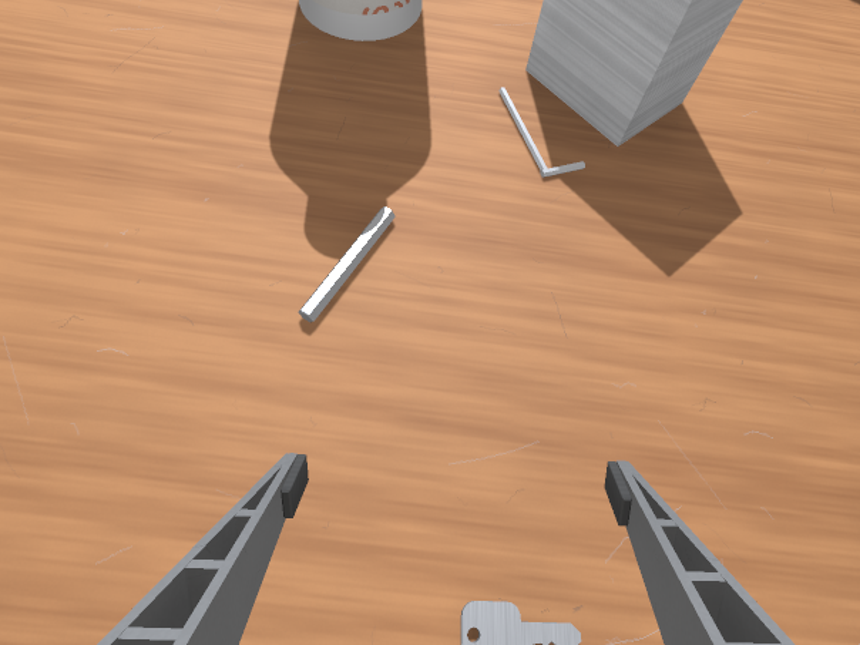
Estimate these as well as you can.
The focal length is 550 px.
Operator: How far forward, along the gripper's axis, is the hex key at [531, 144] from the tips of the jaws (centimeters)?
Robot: About 15.5 centimeters along the axis.
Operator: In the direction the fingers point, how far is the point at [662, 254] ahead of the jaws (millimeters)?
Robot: Roughly 120 millimeters.
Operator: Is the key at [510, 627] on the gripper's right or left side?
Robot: right
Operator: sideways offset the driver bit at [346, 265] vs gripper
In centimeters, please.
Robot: Approximately 4.5 centimeters to the left.
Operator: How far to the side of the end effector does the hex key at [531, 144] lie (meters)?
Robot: About 0.034 meters to the right, I think.
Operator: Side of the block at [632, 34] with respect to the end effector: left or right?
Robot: Pretty sure it's right.
